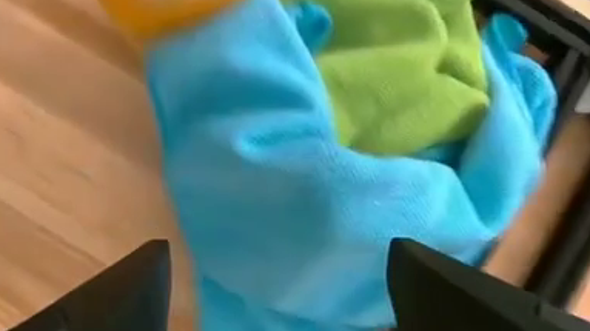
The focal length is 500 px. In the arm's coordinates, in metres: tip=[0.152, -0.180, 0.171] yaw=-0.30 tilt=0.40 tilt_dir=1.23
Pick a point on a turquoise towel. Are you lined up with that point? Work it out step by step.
Turquoise towel: at (296, 205)
Going straight down, the gripper lands at: (258, 225)
Offset right in the picture ~ 0.014 m
Offset up in the picture ~ 0.009 m
Picture right, in the arm's axes = (cos(yaw), sin(yaw)) = (cos(-0.30), sin(-0.30)) = (0.955, -0.296)
Picture up, in the arm's axes = (-sin(yaw), cos(yaw)) = (0.296, 0.955)
Move = offset right * picture right + offset up * picture up = 0.014 * (0.955, -0.296) + 0.009 * (0.296, 0.955) = (0.016, 0.004) m
Goal = tip + move = (0.152, -0.180) + (0.016, 0.004) = (0.168, -0.176) m
Distance to move = sqrt(0.016**2 + 0.004**2) = 0.016 m
Lined up (within 0.02 m)? 0.016 < 0.02, so yes
